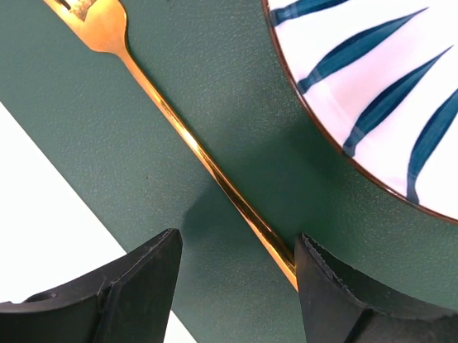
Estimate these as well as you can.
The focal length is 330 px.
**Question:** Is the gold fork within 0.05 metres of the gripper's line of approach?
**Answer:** No

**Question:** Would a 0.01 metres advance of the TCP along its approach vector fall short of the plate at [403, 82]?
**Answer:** Yes

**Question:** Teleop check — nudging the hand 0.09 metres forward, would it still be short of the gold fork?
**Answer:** No

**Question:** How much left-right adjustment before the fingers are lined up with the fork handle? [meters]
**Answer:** right: 0.019

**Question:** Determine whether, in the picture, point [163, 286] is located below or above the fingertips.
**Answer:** Below

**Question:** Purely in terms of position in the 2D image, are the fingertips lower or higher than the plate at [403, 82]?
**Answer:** Lower

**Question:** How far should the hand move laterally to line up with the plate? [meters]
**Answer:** right: 0.060

